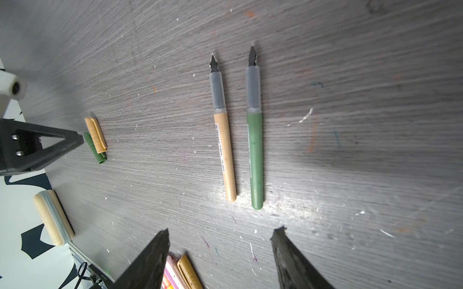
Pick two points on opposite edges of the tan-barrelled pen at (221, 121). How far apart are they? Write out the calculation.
True size: about 12.5 cm
Edges: (213, 54), (231, 201)
Size in the image = sqrt((231 - 213)^2 + (201 - 54)^2) = 148 px
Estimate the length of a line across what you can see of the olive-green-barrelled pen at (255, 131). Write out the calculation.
True size: about 12.4 cm
Edges: (251, 46), (259, 209)
Size in the image = sqrt((259 - 251)^2 + (209 - 46)^2) = 163 px
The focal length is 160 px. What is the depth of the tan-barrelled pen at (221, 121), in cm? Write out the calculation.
Distance = focal length * true size / size in the image = 160 * 12.5 / 148 = 13.5 cm
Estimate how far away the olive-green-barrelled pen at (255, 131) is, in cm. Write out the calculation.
Distance = focal length * true size / size in the image = 160 * 12.4 / 163 = 12.2 cm
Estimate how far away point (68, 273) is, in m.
0.65
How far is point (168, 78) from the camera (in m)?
0.17
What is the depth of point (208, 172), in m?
0.17
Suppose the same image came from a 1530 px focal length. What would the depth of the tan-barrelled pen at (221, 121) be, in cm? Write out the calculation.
Distance = focal length * true size / size in the image = 1530 * 12.5 / 148 = 129.2 cm
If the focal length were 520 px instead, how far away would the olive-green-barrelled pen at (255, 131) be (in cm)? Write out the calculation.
Distance = focal length * true size / size in the image = 520 * 12.4 / 163 = 39.6 cm
